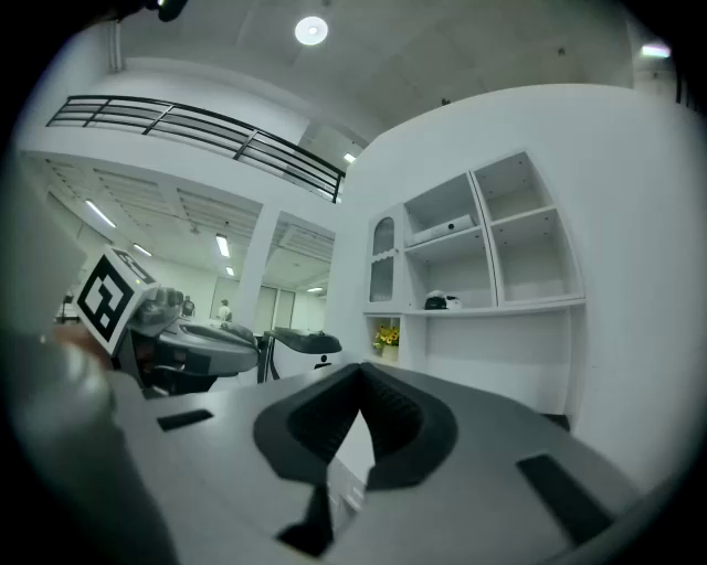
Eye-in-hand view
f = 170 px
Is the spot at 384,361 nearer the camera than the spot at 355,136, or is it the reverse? the spot at 384,361
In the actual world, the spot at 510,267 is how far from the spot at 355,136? approx. 391.9 centimeters
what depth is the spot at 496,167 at approx. 52.2 centimeters
